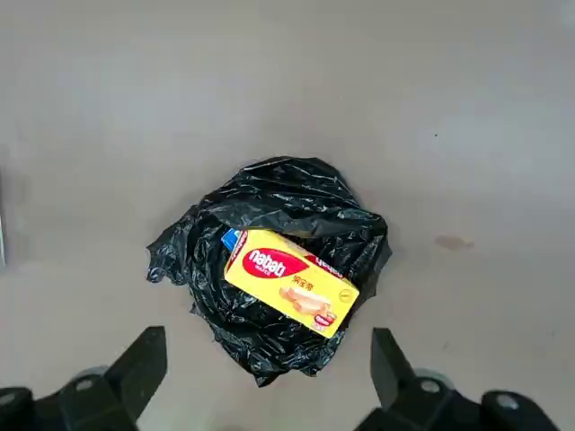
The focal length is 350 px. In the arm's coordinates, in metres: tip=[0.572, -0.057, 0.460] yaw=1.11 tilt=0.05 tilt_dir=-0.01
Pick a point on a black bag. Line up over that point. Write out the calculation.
Black bag: pixel (298, 197)
Where the gripper would land: (282, 217)
Error right in the image ≈ 0.025 m
Error up in the image ≈ 0.017 m
Image right, in the arm's axes = (cos(yaw), sin(yaw)) = (cos(1.11), sin(1.11)) = (0.445, 0.896)
Image up, in the arm's axes = (-sin(yaw), cos(yaw)) = (-0.896, 0.445)
Move = error right × image right + error up × image up = 0.025 × (0.445, 0.896) + 0.017 × (-0.896, 0.445) = (-0.004, 0.030) m
Goal = tip + move = (0.572, -0.057) + (-0.004, 0.030) = (0.568, -0.027) m
Length of the move = √((-0.004)² + 0.030²) = 0.030 m
Already lined up (within 0.02 m)? 0.030 ≥ 0.02, so no
